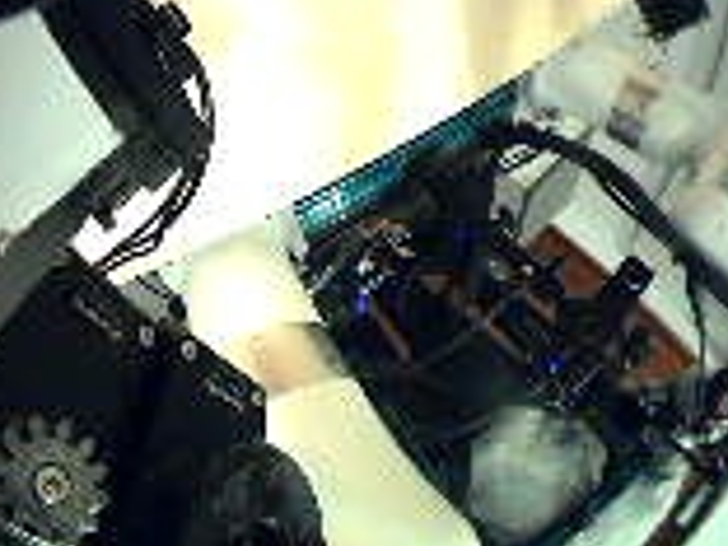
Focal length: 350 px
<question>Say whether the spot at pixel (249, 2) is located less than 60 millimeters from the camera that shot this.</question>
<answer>nope</answer>
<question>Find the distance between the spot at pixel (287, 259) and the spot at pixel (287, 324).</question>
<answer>Straight line: 7.0 centimeters.</answer>
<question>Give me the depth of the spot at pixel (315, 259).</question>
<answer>42.9 centimeters from the camera.</answer>
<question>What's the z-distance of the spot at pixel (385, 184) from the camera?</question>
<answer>Roughly 39.2 centimeters from the viewpoint.</answer>
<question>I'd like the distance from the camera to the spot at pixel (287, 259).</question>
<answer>It's 29.4 centimeters away.</answer>
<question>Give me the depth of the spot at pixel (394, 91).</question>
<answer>Maybe 23.3 centimeters.</answer>
